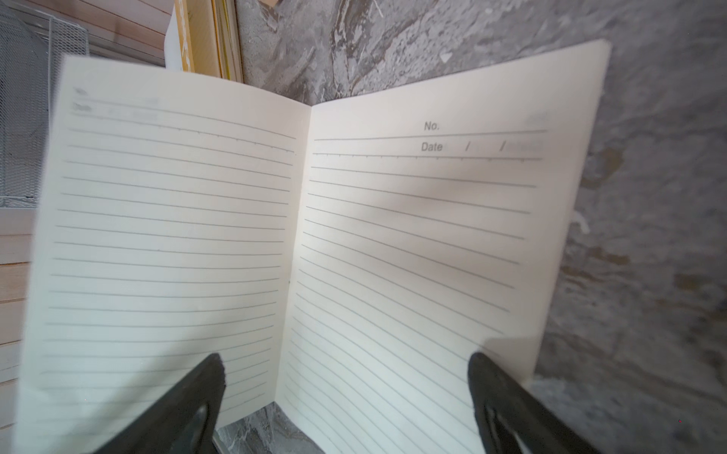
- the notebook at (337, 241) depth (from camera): 15.6 cm
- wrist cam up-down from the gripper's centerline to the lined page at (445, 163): up 6.2 cm
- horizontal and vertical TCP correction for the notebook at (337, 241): left 0.9 cm, then up 0.9 cm
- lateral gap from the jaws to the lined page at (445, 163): right 3.9 cm
